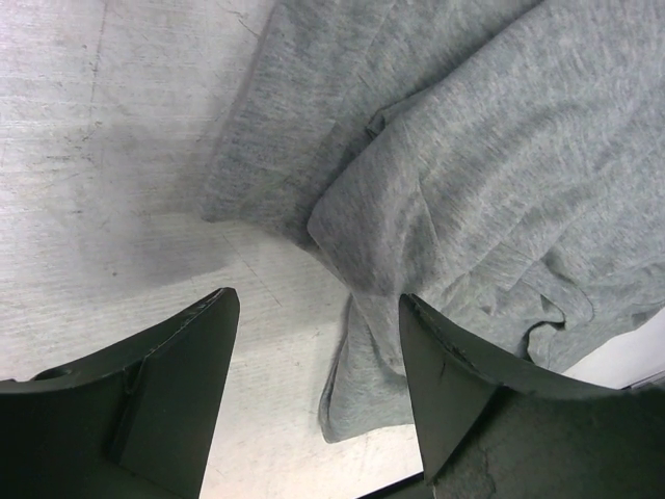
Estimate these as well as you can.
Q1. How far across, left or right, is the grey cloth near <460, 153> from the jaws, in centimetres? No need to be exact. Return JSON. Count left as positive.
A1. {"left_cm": -5}

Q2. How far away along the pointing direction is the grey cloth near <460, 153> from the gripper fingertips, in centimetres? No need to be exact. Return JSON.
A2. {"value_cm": 4}

